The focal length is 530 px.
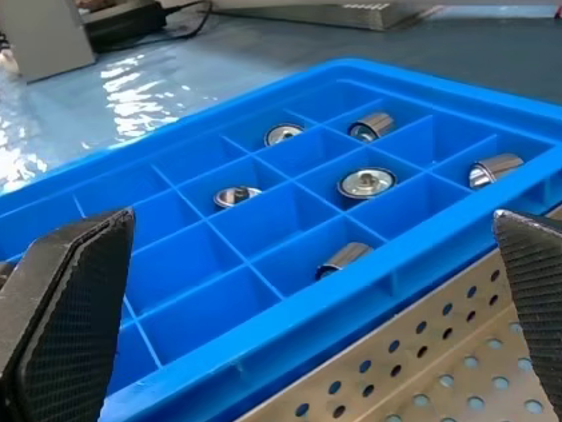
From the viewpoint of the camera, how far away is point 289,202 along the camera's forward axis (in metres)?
0.30

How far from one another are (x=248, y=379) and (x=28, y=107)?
0.66 meters

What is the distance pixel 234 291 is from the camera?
240 mm

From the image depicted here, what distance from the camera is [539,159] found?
0.24 metres

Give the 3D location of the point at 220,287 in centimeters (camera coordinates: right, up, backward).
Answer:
(-2.7, -3.4, -23.7)

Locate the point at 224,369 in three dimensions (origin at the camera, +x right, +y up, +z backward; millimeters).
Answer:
(-19, -52, -175)

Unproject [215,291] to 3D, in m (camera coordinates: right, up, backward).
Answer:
(-0.030, -0.036, -0.237)

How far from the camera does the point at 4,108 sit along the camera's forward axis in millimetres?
728

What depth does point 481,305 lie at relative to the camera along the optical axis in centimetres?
23.1

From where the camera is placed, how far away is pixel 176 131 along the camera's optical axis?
362 mm

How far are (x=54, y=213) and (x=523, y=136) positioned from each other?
0.28 meters

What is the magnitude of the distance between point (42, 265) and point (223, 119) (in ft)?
1.02

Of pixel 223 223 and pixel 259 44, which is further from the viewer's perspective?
pixel 259 44

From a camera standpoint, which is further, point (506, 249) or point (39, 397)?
point (506, 249)

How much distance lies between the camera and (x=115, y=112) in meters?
0.61

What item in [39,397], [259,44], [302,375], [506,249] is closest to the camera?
[39,397]

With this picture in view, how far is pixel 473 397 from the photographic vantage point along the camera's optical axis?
21.3 cm

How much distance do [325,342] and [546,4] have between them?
53.8 cm

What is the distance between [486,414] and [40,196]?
277 mm

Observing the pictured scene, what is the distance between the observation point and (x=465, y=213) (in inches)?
8.48

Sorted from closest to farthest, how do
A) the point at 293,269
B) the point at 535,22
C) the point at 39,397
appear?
1. the point at 39,397
2. the point at 293,269
3. the point at 535,22

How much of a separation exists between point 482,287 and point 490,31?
0.45m

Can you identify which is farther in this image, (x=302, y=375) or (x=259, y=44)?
(x=259, y=44)
